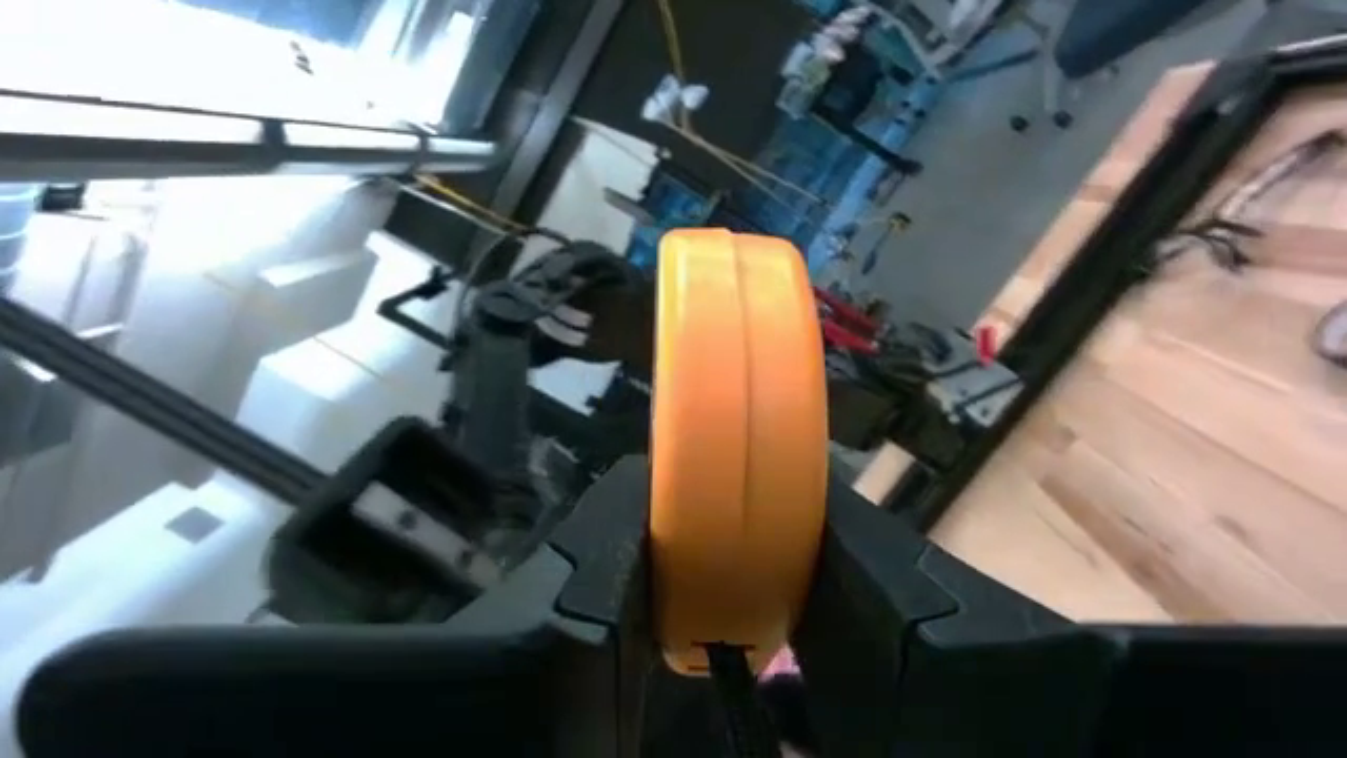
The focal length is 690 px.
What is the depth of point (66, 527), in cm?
284.8
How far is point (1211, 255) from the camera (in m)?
0.484
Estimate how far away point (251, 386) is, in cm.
346.7
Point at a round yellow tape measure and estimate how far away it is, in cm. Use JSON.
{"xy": [741, 403], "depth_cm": 8.1}
